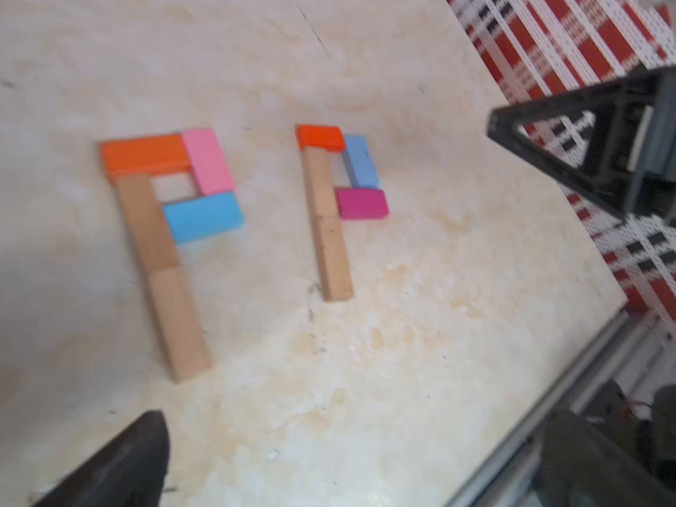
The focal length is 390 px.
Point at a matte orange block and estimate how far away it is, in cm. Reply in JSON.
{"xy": [148, 154], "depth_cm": 31.0}
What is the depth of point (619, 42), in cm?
58.6
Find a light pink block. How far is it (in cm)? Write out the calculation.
Location: (213, 178)
Edges: (194, 129), (218, 192)
Apparent span = sqrt((218 - 194)**2 + (192 - 129)**2) = 67 px
Real span ~ 6.0 cm
Distance from the camera = focal length * real span / apparent span = 390 * 6.0 / 67 = 34.9 cm
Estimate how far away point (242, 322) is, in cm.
30.5
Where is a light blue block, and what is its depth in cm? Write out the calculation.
Location: (206, 216)
Edges: (169, 225), (240, 209)
Apparent span = sqrt((240 - 169)**2 + (225 - 209)**2) = 73 px
Real span ~ 5.6 cm
Distance from the camera = focal length * real span / apparent span = 390 * 5.6 / 73 = 29.9 cm
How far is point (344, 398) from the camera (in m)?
0.32
